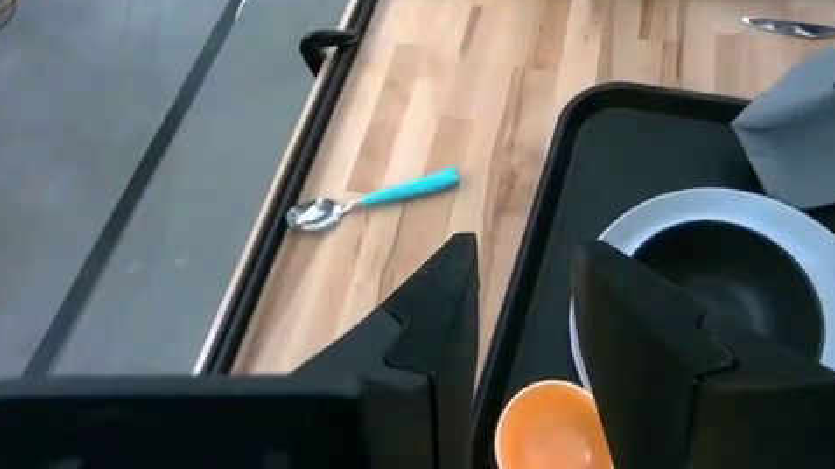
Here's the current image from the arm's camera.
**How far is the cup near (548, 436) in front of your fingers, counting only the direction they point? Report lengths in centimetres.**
23.1

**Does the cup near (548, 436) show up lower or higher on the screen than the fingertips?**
lower

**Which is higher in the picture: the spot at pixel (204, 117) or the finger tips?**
the spot at pixel (204, 117)

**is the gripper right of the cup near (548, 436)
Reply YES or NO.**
NO

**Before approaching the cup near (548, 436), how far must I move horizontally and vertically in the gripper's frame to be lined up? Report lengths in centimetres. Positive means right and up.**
4.5, -28.4

